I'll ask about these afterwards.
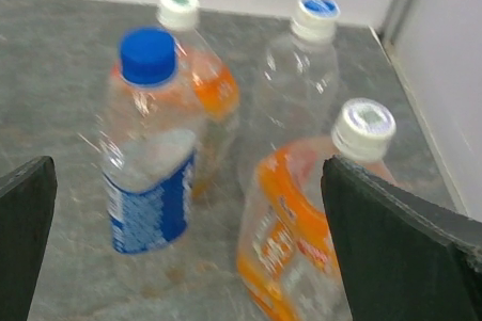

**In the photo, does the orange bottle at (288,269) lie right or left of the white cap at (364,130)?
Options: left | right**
left

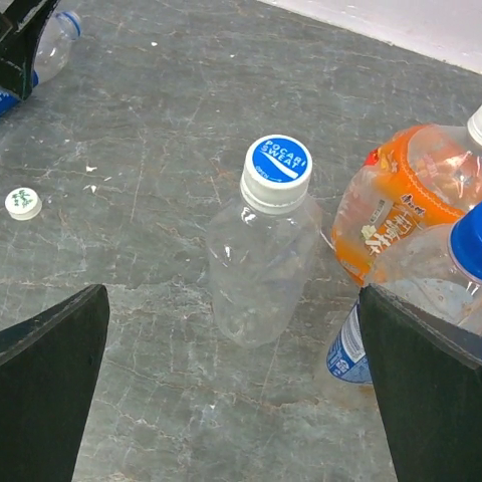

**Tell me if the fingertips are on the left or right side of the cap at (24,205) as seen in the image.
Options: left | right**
right

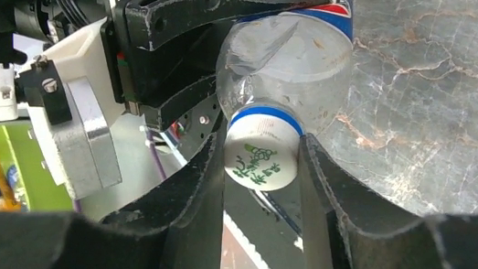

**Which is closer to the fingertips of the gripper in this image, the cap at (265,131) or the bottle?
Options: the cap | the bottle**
the cap

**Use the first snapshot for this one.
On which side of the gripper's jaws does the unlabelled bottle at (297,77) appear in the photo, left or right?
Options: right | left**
right

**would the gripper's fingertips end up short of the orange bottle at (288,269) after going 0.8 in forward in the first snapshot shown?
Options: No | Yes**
Yes

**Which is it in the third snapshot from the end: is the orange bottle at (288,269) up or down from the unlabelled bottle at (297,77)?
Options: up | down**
down

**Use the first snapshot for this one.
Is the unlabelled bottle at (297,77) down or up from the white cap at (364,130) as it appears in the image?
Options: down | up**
up

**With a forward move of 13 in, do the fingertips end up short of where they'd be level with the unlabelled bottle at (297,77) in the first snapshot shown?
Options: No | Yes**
No

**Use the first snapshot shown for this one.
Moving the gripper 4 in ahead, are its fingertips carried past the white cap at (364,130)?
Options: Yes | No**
Yes

